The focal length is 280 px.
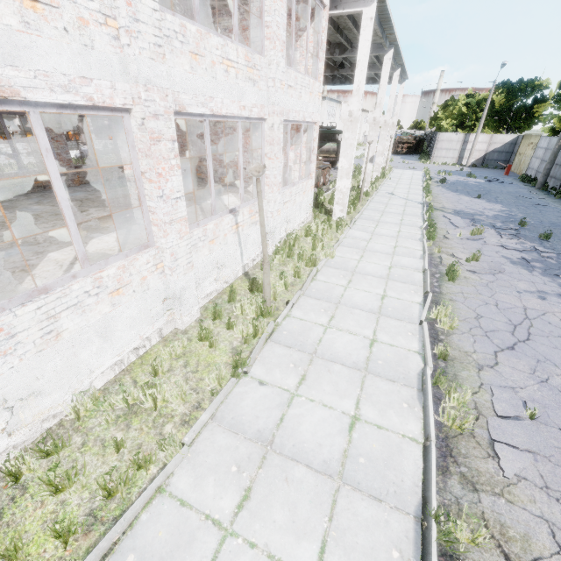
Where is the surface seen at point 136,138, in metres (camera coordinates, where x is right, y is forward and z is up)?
(-2.26, 4.39, 2.23)

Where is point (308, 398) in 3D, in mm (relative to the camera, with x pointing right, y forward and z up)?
(472, 4648, -1954)

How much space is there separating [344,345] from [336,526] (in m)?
3.07

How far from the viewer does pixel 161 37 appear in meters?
4.11

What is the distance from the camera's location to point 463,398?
14.3 feet

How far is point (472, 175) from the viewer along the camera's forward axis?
27062mm

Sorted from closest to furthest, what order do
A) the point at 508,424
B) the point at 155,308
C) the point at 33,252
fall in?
the point at 508,424 < the point at 155,308 < the point at 33,252

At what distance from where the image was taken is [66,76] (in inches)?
131

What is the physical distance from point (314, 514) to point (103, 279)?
4.29m

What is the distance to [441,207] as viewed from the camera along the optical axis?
648 inches

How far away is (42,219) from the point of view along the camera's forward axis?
8609 millimetres

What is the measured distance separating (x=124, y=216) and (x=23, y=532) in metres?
8.03

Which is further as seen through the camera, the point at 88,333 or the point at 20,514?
the point at 88,333

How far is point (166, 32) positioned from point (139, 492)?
653 cm

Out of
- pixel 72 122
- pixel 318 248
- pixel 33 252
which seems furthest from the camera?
pixel 72 122

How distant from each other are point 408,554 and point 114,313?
198 inches

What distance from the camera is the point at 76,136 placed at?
32.6 meters

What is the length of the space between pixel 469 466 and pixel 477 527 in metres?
0.72

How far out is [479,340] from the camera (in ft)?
19.9

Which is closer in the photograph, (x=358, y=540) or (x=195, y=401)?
(x=358, y=540)

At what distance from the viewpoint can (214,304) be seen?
697cm

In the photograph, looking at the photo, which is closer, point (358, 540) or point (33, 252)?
point (358, 540)

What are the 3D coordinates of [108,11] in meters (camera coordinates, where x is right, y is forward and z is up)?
(-2.20, 3.58, 3.43)
